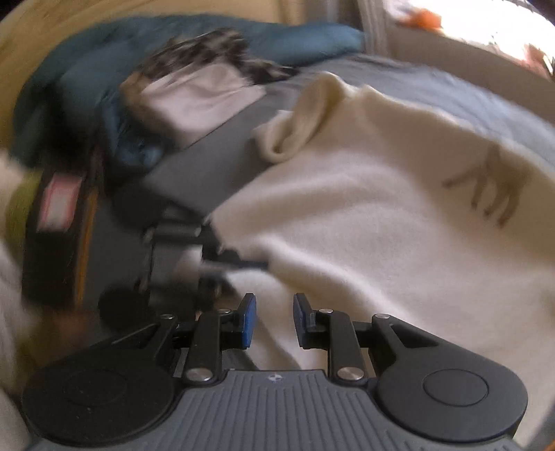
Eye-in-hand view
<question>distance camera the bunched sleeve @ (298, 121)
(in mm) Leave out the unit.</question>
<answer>343</answer>
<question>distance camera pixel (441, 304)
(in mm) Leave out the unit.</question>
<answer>197</answer>
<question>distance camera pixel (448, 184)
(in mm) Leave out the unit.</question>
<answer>269</answer>
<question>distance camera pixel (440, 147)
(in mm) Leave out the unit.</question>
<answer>276</answer>
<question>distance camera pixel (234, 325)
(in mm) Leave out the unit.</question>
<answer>95</answer>
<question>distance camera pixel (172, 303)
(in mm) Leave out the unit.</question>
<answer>195</answer>
